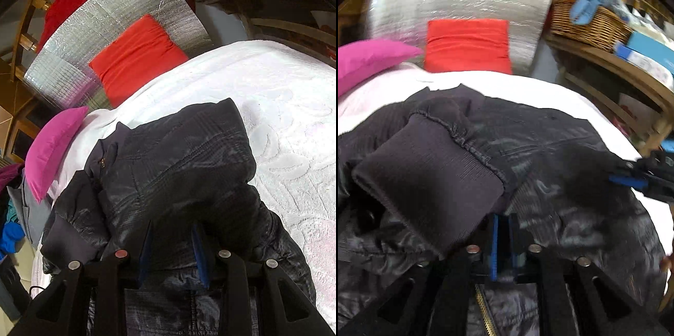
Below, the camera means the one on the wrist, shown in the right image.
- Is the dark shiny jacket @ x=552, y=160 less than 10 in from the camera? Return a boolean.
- True
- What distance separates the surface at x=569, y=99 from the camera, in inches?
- 19.7 in.
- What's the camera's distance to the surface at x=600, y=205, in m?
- About 0.170 m.
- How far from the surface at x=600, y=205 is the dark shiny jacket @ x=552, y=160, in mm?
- My estimate is 85 mm.
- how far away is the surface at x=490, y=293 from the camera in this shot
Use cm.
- It's 9.4 cm away.
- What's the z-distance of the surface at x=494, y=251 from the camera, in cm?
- About 7.4 cm from the camera.
